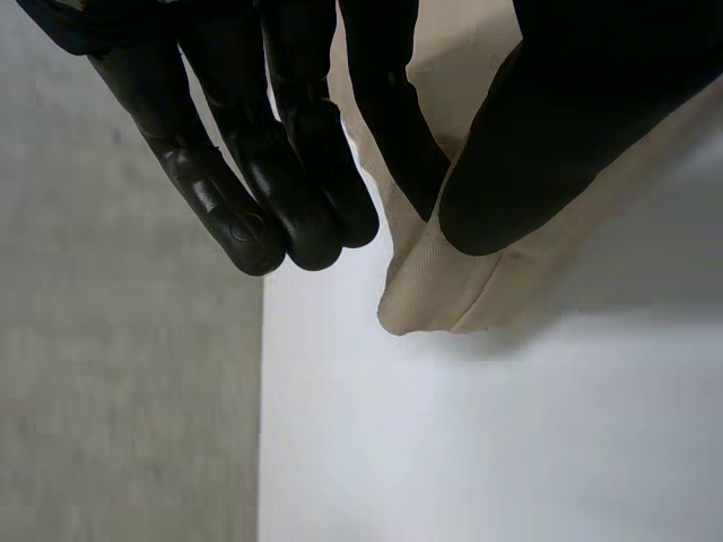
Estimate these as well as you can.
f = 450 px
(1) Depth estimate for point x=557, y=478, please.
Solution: 15.1 centimetres
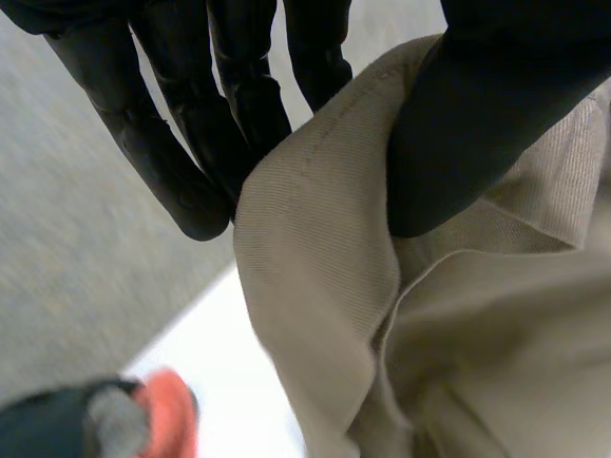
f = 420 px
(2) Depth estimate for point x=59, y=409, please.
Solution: 38.8 centimetres
